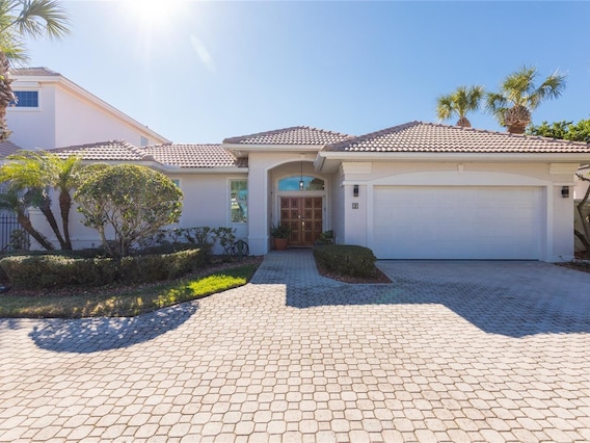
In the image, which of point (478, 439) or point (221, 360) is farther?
point (221, 360)

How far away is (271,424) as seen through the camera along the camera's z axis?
2.56 meters

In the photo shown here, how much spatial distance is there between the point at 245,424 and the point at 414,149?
9224 millimetres

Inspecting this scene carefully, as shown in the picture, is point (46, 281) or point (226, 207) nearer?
point (46, 281)

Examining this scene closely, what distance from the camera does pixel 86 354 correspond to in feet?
13.1

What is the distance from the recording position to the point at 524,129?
15.6 metres

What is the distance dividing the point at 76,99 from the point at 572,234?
79.6 feet

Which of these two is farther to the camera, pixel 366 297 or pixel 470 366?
pixel 366 297

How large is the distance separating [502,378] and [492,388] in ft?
0.97

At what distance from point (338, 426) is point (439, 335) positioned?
256 cm

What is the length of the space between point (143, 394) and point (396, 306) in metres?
4.38

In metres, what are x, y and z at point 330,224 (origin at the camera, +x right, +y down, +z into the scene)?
(1.76, 0.12, 14.02)

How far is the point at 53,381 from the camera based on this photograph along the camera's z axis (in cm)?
336

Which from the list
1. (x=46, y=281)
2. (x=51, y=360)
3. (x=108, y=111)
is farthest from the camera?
(x=108, y=111)

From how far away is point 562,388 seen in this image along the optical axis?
2964 mm

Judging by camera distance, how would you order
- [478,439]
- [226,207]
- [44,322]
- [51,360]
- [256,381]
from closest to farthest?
[478,439], [256,381], [51,360], [44,322], [226,207]

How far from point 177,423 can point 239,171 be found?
402 inches

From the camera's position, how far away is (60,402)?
295cm

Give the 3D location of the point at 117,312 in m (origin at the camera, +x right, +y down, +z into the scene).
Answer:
(-3.24, 1.67, 5.44)

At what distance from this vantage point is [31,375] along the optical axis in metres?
3.49

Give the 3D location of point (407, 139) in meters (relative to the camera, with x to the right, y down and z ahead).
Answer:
(4.13, -2.98, 10.48)

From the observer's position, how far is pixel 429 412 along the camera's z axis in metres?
2.66

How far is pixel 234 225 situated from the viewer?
12.5m
